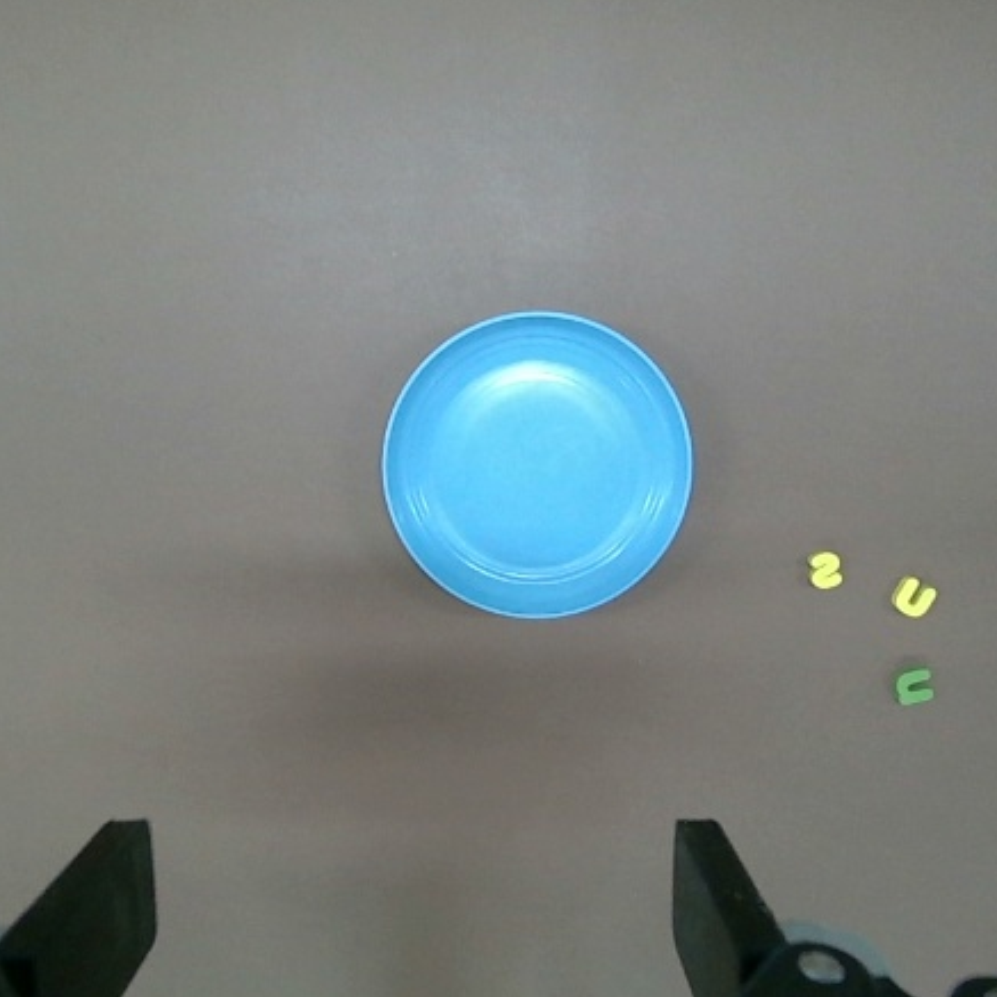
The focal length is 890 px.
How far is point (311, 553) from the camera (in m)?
0.601
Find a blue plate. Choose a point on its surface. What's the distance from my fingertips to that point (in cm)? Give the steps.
Where the fingertips would meet: pixel (416, 839), depth ≈ 16.4 cm
Blue plate: pixel (539, 455), depth ≈ 58.1 cm
Forward = object depth − fingertip depth = 58.1 − 16.4 = 41.7 cm
Right of the fingertips ≈ 5.4 cm
Down from the fingertips ≈ -9.5 cm
Distance = √(forward² + right² + down²) = √(41.7² + 5.4² + (-9.5)²) = 43.1 cm
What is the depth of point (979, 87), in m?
0.552
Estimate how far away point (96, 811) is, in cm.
63.2
